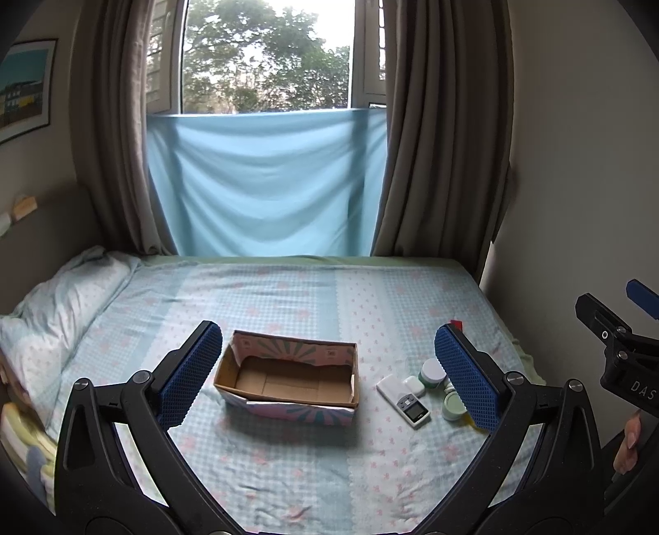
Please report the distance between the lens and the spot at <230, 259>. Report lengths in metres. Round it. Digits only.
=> 1.06
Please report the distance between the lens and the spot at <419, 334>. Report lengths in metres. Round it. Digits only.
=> 0.73
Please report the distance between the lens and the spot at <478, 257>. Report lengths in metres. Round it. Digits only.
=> 1.08
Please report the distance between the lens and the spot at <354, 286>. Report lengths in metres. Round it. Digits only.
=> 0.93
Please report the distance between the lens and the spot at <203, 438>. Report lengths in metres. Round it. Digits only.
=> 0.41
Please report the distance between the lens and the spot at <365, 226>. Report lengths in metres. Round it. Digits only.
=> 1.28
